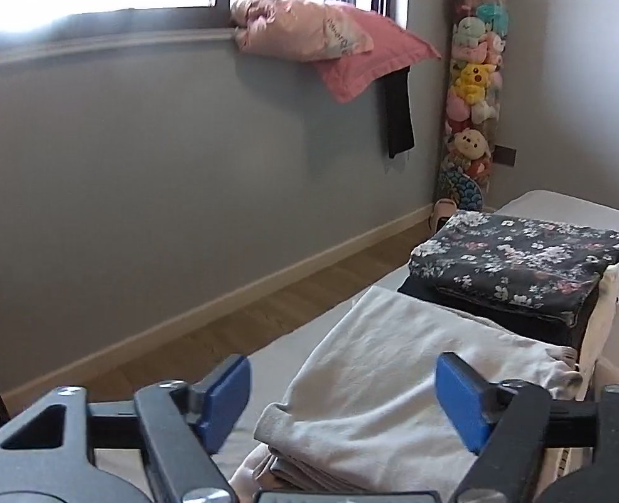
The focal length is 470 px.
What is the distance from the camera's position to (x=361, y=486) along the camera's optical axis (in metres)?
0.270

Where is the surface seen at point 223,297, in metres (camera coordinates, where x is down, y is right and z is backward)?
(0.158, -0.294, -1.581)

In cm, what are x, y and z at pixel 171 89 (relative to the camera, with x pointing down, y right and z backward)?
(-44.3, -38.8, -119.9)

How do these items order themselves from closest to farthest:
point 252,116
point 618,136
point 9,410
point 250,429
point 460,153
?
point 250,429 → point 9,410 → point 252,116 → point 618,136 → point 460,153

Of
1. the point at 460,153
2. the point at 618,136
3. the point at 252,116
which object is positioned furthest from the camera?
the point at 460,153

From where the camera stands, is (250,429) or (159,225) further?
(159,225)

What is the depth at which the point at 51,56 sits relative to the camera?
3.048ft

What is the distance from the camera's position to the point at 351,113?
172.6 cm

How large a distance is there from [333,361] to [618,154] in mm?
2010

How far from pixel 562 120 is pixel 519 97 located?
250 millimetres

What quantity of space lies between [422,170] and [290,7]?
114.1 centimetres

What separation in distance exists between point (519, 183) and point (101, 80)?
6.399 feet

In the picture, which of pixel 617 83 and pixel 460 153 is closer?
pixel 617 83

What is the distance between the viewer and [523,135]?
2.077 m

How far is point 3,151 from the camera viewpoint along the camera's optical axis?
91.4 cm

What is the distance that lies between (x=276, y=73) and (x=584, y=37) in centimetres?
142.4

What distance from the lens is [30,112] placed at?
3.077 ft

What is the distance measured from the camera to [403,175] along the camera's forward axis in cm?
208.4

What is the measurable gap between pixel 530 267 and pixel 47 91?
108.3cm

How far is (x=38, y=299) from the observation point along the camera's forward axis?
109.7 centimetres

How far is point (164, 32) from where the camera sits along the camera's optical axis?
1.128m

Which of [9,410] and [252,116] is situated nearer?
[9,410]

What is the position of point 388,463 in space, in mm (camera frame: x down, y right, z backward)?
(137, 49, -277)
